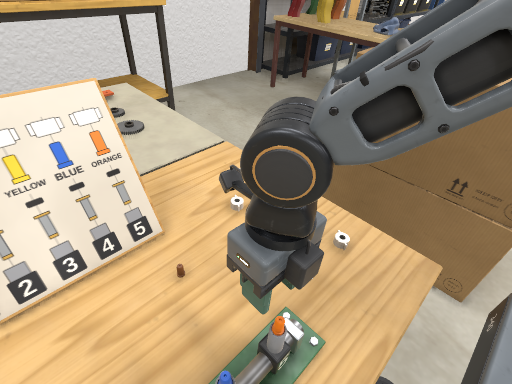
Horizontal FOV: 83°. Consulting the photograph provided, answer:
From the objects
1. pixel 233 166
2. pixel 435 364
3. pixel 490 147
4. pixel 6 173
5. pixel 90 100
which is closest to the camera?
pixel 233 166

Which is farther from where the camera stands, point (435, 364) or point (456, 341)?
point (456, 341)

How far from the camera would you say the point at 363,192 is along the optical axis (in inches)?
63.27

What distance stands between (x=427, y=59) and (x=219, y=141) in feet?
2.586

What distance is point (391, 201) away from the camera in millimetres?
1508

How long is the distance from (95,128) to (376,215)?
147.2 centimetres

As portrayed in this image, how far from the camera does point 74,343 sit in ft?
1.387

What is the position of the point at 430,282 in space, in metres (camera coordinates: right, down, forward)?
(0.325, 0.168, 0.541)

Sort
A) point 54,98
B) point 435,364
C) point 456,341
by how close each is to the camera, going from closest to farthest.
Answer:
point 54,98 < point 435,364 < point 456,341

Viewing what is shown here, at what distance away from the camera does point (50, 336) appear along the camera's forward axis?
42.8cm

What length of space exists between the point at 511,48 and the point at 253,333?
1.444 feet

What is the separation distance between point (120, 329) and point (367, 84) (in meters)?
0.471

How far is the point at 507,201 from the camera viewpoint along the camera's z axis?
1.158 meters

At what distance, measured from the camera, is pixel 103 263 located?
1.713 feet

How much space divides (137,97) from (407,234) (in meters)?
1.440

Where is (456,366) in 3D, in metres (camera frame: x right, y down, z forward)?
(0.852, 0.741, 1.236)

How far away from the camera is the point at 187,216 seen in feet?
2.099

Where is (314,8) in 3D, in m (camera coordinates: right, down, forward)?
(0.698, -2.188, 3.470)

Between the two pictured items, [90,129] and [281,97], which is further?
[281,97]

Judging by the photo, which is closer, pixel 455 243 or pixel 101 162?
pixel 101 162

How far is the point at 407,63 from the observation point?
0.508 ft

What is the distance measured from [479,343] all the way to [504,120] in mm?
971

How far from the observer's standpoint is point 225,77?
3984 mm
